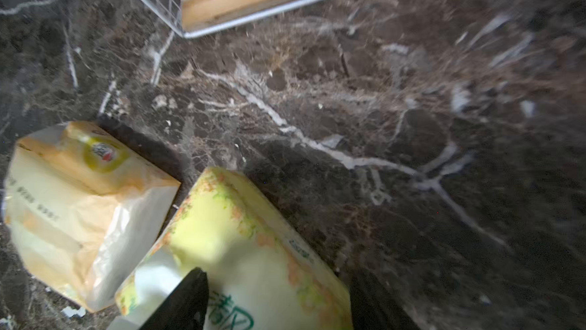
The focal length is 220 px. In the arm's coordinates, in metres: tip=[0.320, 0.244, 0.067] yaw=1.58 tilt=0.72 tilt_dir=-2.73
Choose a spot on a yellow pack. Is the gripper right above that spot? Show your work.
Yellow pack: pixel (246, 230)
Going straight down, the gripper lands at: (277, 276)
Error right in the picture ≈ -0.016 m
Error up in the picture ≈ 0.017 m
Picture right, in the arm's axes = (cos(yaw), sin(yaw)) = (cos(1.58), sin(1.58)) = (-0.009, 1.000)
Picture up, in the arm's axes = (-sin(yaw), cos(yaw)) = (-1.000, -0.009)
Move = error right × picture right + error up × picture up = -0.016 × (-0.009, 1.000) + 0.017 × (-1.000, -0.009) = (-0.017, -0.016) m
New position = tip + move = (0.320, 0.244) + (-0.017, -0.016) = (0.303, 0.228) m
Length of the move = √((-0.017)² + (-0.016)²) = 0.023 m
Lined up (within 0.02 m)? 0.023 ≥ 0.02, so no
